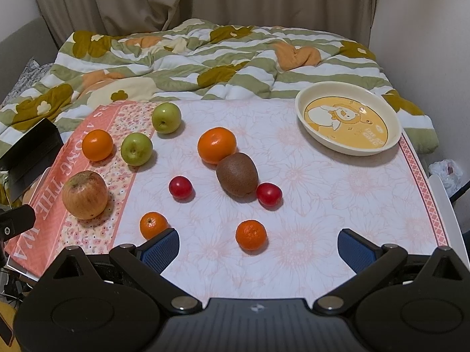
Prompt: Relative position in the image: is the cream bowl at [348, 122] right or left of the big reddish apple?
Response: Right.

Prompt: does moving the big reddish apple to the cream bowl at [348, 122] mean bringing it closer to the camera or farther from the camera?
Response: Farther.

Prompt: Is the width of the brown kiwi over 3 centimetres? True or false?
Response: True.

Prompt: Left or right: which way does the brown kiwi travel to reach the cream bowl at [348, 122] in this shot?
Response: Right.

